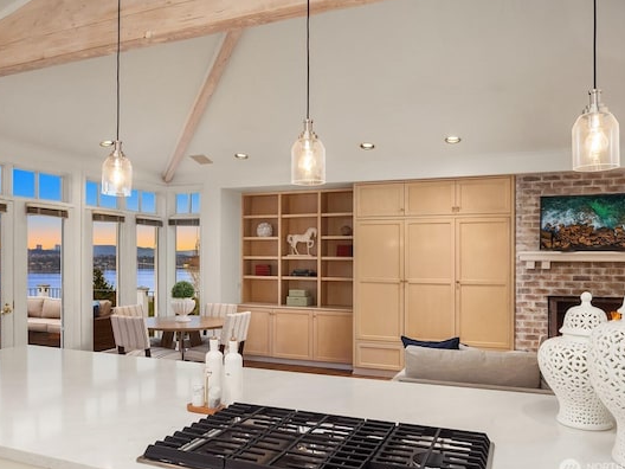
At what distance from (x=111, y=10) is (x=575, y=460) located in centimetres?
340

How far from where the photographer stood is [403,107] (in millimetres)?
5798

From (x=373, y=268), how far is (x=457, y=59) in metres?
2.73

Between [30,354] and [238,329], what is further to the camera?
[238,329]

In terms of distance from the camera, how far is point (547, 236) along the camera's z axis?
20.3ft

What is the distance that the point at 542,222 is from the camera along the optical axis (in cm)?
622

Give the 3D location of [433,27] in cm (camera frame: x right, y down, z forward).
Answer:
(105, -179, 483)

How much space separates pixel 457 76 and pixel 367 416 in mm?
4040

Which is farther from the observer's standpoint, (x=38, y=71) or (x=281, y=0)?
(x=38, y=71)

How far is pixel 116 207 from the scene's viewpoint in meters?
7.00

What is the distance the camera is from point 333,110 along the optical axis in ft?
19.7

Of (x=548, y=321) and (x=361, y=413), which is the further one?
(x=548, y=321)

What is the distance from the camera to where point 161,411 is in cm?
206

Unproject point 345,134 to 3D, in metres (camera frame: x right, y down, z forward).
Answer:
(0.37, -1.14, 6.35)

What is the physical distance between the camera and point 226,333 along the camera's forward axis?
5695mm

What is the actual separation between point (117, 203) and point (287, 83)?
9.40 ft

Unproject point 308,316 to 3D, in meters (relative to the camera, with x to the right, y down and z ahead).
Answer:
(-0.06, 1.09, 7.32)

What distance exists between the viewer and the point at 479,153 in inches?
248

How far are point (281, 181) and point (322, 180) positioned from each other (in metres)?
4.77

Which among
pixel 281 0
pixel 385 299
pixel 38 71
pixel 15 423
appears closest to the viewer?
pixel 15 423

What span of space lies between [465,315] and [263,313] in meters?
2.68

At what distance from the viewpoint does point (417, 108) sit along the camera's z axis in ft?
19.0

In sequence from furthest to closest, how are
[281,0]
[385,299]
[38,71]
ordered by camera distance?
[385,299], [38,71], [281,0]
